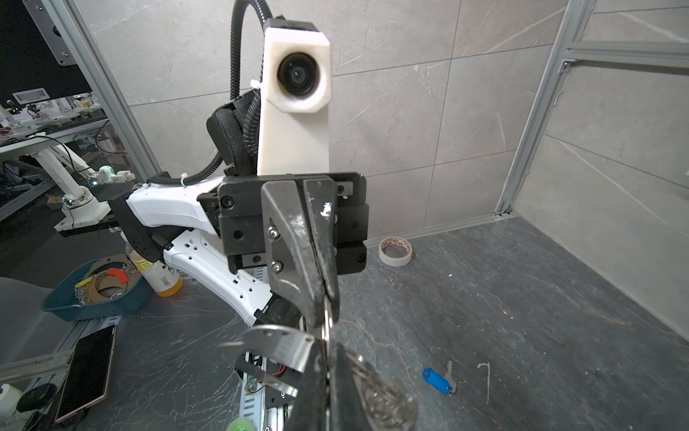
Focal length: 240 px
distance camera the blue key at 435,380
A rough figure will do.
440mm
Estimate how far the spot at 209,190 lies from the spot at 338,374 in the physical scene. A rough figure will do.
311mm
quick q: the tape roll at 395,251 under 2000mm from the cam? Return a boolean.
True
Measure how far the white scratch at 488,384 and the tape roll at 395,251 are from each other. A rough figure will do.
335mm
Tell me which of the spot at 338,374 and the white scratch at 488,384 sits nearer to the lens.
The spot at 338,374
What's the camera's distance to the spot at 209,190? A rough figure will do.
326mm
